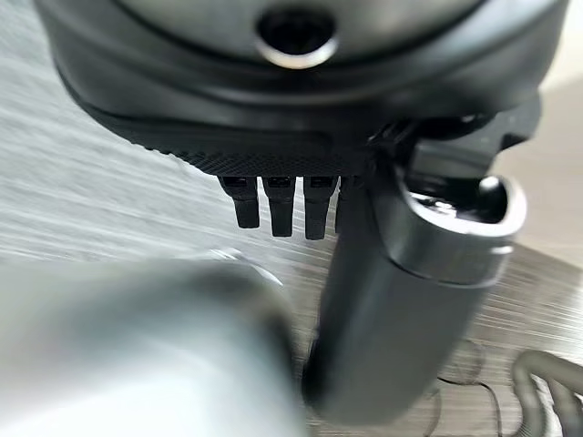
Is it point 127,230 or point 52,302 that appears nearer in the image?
point 52,302

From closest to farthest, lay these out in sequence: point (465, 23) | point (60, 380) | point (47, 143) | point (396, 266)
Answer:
1. point (465, 23)
2. point (396, 266)
3. point (60, 380)
4. point (47, 143)

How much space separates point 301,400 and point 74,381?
0.07 m

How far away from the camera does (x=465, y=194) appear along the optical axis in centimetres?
6.2

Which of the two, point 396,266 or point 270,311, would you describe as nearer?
point 396,266

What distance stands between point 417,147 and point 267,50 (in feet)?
0.11

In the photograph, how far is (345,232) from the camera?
76mm

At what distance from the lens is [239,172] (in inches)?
3.26

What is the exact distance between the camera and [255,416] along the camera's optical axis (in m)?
0.09

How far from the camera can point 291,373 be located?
0.10 meters

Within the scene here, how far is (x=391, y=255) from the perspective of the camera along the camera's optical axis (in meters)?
0.06

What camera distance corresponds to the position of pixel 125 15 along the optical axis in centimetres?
4.2

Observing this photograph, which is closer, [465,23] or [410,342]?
[465,23]

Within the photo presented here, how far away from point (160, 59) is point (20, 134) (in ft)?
2.10

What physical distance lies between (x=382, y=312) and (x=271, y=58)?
6.1cm

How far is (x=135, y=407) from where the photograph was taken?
0.08 metres

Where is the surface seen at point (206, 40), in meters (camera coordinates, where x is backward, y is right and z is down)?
(-0.044, -0.016, -0.030)

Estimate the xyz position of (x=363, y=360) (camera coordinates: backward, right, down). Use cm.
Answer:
(-8.1, 1.8, 3.9)

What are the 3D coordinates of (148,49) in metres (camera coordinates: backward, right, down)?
(-0.045, -0.026, -0.029)

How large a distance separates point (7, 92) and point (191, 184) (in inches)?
12.80

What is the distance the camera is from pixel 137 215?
0.54 meters

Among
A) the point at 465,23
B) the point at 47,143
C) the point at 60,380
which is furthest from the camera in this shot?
the point at 47,143
